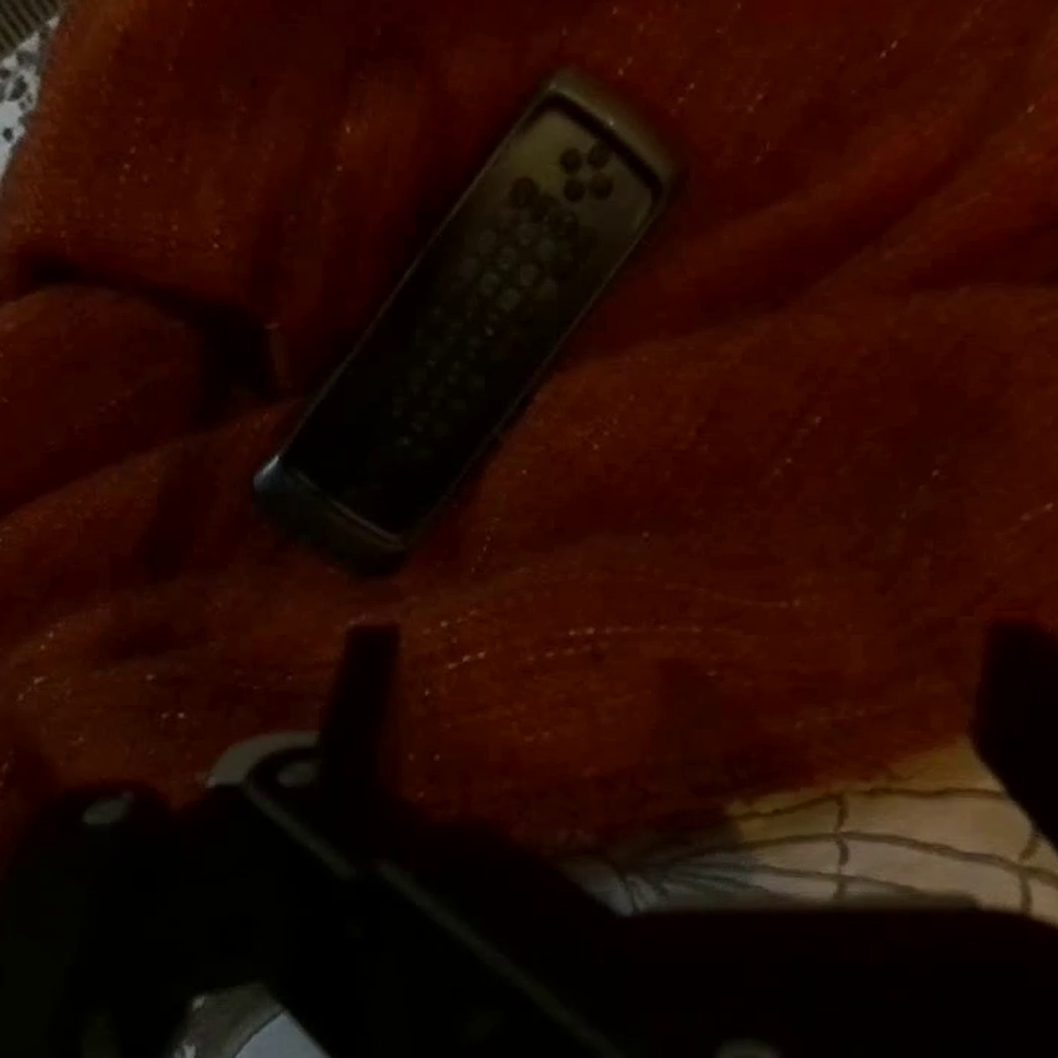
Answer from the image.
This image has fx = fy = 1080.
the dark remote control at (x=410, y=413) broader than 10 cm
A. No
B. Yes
A.

